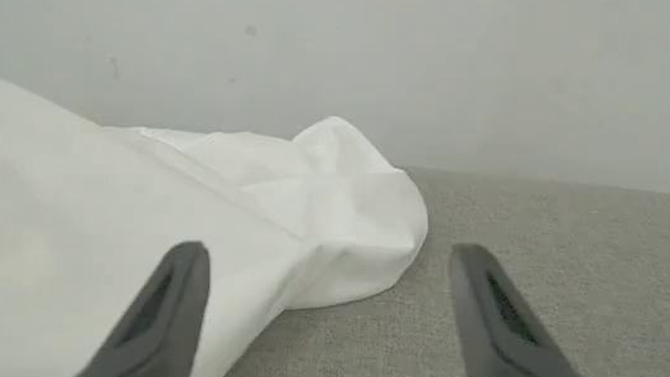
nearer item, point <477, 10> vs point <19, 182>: point <19, 182>
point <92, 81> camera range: 58 centimetres
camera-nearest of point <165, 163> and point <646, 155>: point <165, 163>
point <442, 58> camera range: 55 centimetres
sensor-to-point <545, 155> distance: 59 centimetres
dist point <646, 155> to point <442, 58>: 22 centimetres
